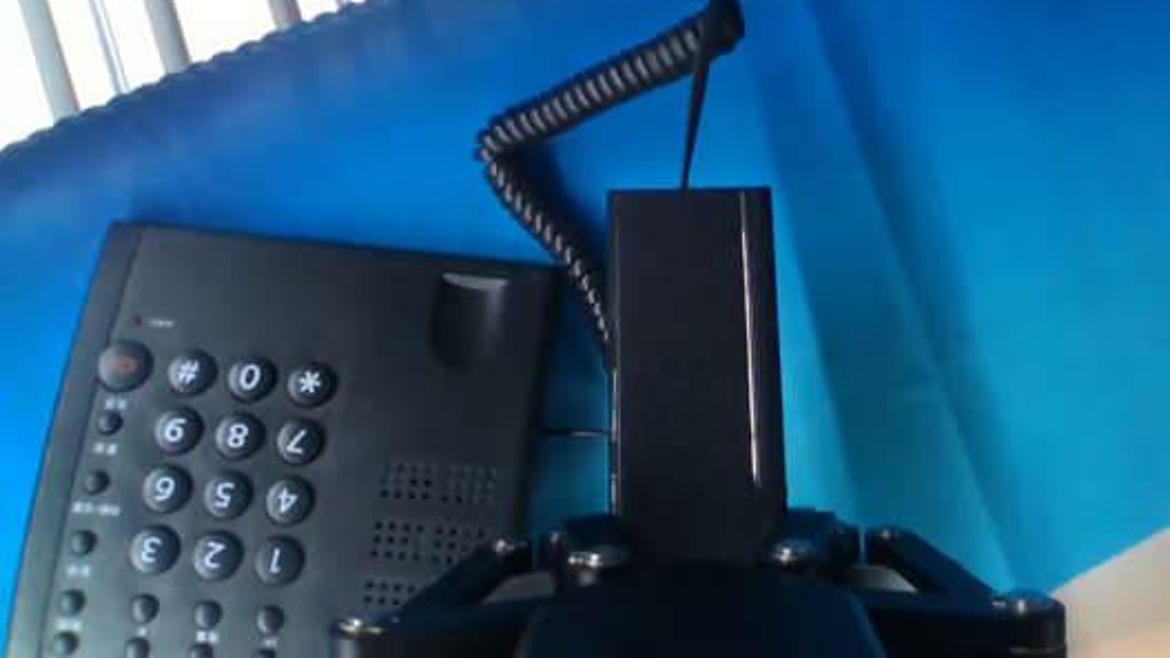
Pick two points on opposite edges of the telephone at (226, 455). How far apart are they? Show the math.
Real size ≈ 14.3 cm
Opposite edges: (49, 438), (527, 486)
Size in pixels = √((527 - 49)² + (486 - 438)²) = 480 px
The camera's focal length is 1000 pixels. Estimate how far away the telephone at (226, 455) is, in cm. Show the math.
Distance from the camera = focal length · real size / size in pixels = 1000 · 14.3 / 480 = 29.8 cm
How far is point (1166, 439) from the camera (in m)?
0.346
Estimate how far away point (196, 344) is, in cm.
31.0
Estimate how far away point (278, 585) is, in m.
0.295
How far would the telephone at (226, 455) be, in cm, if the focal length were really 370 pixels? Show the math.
Distance from the camera = focal length · real size / size in pixels = 370 · 14.3 / 480 = 11.0 cm
